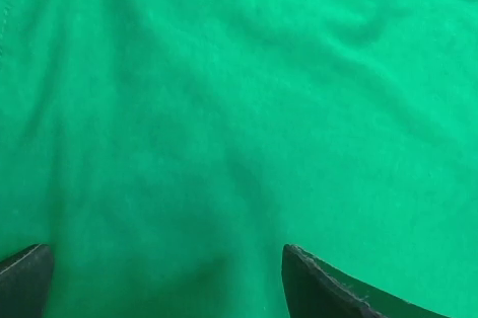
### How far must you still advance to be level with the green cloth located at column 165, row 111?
2.2 inches ahead.

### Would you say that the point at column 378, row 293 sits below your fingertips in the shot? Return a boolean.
True.

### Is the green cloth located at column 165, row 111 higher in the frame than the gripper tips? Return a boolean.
True.

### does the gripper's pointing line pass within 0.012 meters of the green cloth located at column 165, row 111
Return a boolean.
false

